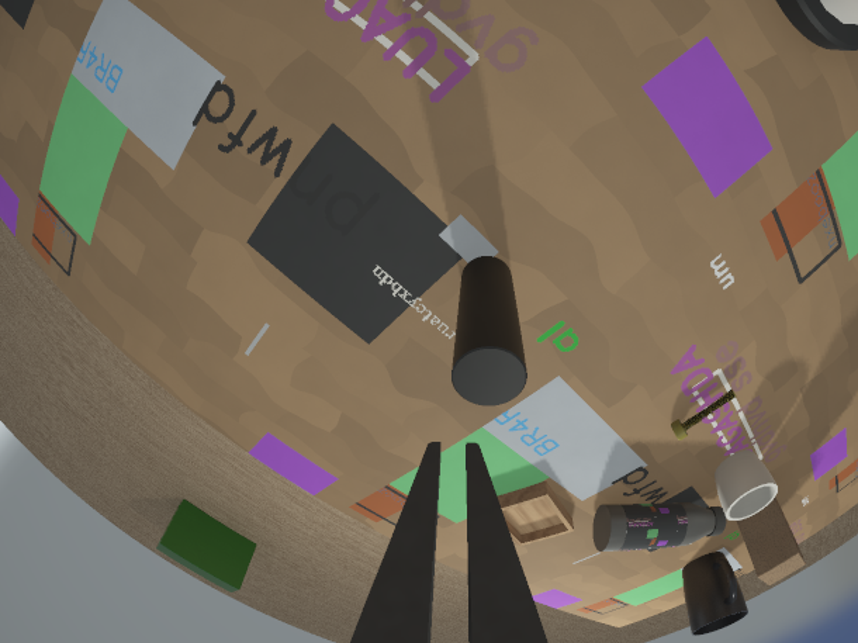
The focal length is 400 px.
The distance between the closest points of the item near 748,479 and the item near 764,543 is 0.033 metres.
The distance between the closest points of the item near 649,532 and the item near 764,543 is 0.024 metres.
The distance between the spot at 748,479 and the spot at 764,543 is 0.093 metres.
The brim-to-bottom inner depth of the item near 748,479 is 0.041 metres.
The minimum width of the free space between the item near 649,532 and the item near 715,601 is 0.093 metres.
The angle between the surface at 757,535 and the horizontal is 90 degrees.
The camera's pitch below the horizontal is 59 degrees.
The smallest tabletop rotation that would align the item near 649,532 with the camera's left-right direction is 3 degrees.
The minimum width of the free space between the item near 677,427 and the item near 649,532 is 0.085 metres.
